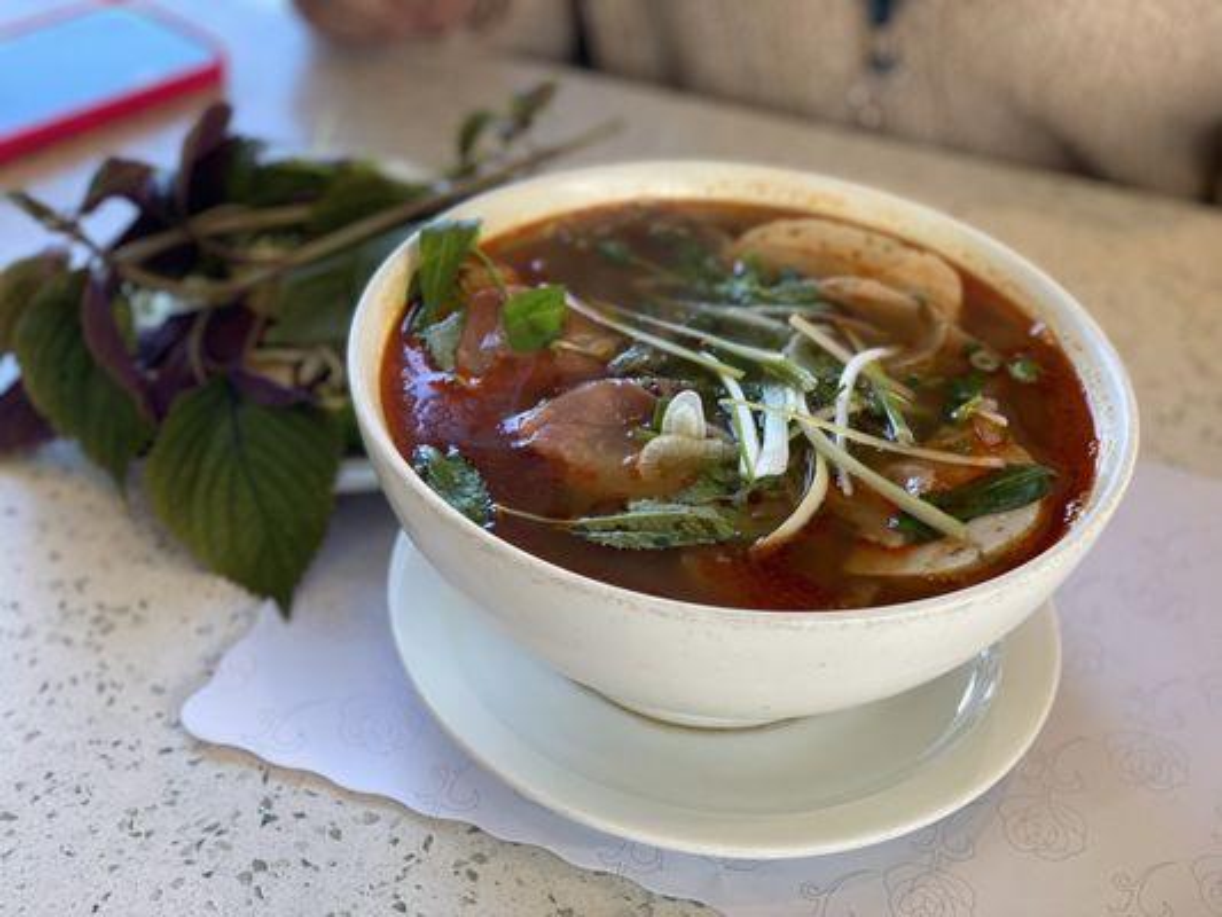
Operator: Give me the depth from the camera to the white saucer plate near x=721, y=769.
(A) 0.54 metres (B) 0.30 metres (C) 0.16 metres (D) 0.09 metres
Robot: A
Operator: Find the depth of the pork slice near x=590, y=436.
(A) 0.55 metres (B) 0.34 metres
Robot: A
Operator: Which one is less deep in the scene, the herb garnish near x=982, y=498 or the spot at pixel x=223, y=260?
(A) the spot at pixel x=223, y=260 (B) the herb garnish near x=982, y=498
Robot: B
